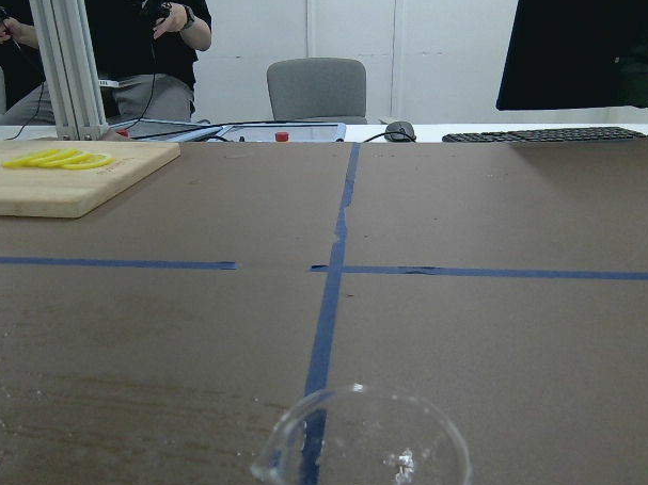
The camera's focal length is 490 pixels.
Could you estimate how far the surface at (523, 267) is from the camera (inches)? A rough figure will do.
14 in, roughly.
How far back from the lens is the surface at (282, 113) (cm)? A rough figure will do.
About 213 cm from the camera.
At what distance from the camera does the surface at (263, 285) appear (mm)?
330 mm from the camera.
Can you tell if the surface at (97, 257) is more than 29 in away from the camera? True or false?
false
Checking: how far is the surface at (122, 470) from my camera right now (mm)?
193 mm, roughly.
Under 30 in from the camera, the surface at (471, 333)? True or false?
true
